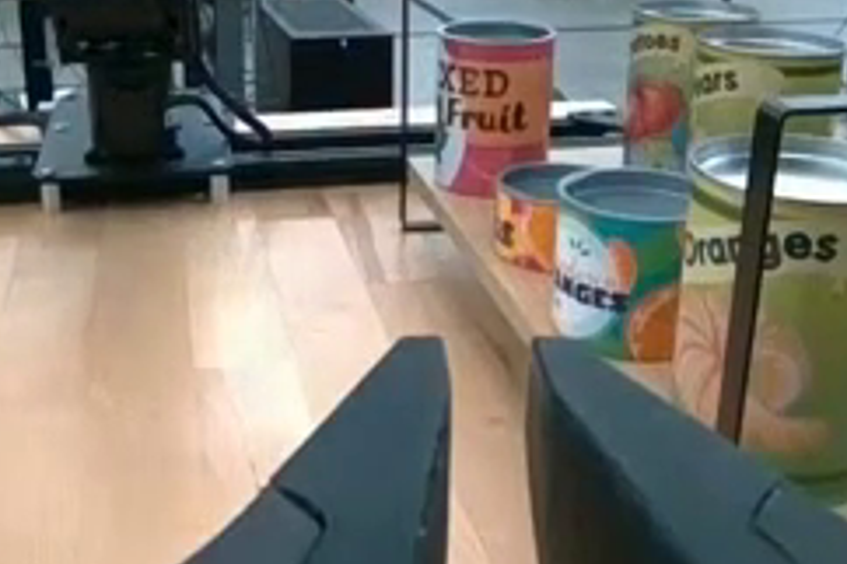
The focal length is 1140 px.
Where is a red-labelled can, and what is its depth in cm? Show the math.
Location: (498, 54)
Opposite edges: (439, 110), (547, 110)
Apparent span = 547 − 439 = 108 px
True span ≈ 5.7 cm
Distance = focal length × true span / apparent span = 1140 × 5.7 / 108 = 60.2 cm
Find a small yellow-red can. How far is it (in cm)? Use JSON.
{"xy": [526, 180], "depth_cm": 55.3}
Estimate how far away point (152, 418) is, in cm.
48.2
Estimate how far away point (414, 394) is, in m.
0.09
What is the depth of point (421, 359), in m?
0.10
